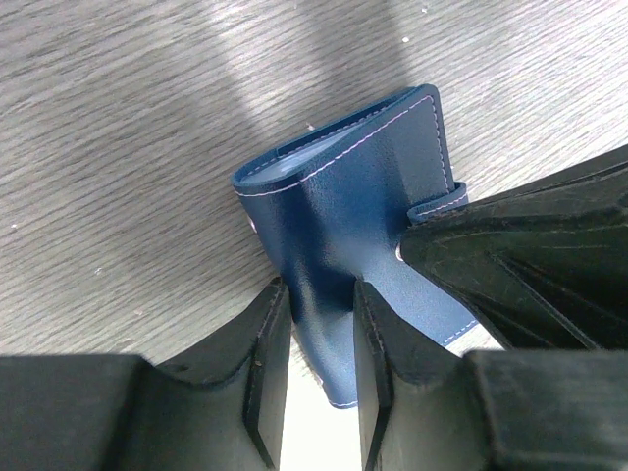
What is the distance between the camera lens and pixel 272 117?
5.18 inches

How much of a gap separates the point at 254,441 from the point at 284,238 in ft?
0.208

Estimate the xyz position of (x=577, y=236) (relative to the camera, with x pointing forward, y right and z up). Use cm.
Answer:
(9.0, 5.8, 0.0)

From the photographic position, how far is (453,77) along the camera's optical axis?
156 mm

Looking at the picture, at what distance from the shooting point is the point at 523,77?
171 mm

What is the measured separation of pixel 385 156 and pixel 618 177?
6.4 centimetres

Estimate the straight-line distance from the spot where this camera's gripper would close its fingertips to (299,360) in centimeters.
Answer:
3.8

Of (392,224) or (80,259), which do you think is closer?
(80,259)

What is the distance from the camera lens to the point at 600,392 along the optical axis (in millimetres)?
31

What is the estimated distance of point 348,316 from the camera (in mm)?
150

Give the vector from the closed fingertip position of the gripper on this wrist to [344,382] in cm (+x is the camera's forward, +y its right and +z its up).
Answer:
(1.1, 1.0, -3.7)

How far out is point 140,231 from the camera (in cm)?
12.6

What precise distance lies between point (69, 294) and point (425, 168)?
0.117 meters

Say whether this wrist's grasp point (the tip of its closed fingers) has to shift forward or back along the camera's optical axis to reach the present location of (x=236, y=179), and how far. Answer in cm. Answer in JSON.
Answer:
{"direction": "back", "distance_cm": 2.1}

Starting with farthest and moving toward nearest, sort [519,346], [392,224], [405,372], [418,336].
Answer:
[392,224]
[519,346]
[418,336]
[405,372]

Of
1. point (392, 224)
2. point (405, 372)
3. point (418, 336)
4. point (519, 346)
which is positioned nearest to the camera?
point (405, 372)

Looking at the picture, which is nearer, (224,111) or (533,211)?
(533,211)

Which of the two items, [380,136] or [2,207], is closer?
[2,207]

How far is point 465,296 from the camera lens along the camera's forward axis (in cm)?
13.0

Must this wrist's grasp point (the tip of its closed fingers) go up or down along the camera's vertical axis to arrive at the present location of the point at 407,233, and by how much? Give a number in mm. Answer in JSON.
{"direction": "up", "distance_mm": 20}

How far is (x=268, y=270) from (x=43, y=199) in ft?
0.228

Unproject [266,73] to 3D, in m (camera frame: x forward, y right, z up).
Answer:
(0.126, -0.014, 0.048)

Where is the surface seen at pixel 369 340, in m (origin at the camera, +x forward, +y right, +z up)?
(0.091, 0.012, -0.023)

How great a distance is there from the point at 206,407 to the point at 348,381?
0.400 feet

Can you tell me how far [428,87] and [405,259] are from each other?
2.27 inches

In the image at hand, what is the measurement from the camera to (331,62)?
5.27 inches

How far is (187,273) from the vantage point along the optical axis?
136 mm
